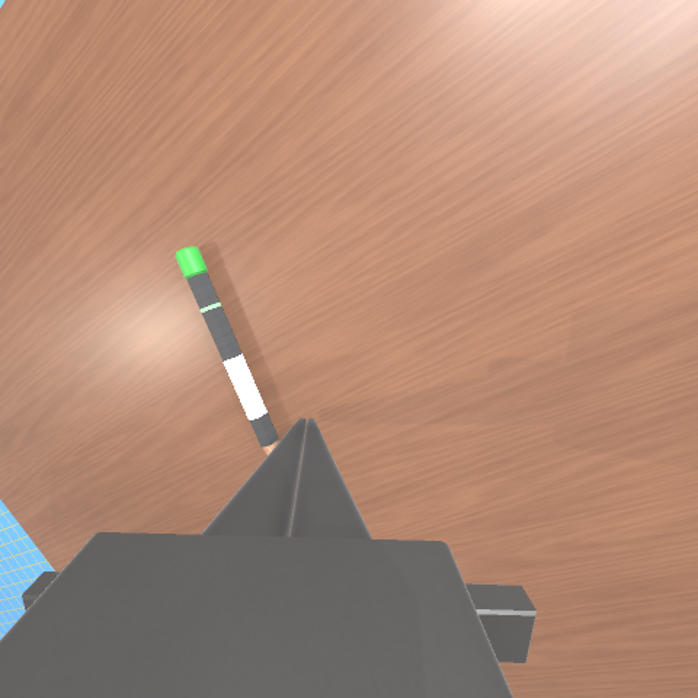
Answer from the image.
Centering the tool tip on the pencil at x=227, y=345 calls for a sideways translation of 35 mm left.
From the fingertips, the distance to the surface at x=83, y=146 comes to 158 mm.
